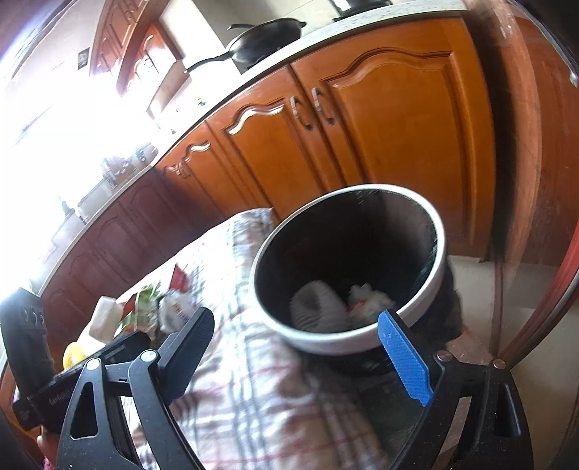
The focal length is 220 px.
pixel of the bin: x=325, y=345
depth of the surface at x=199, y=243: 434 millimetres
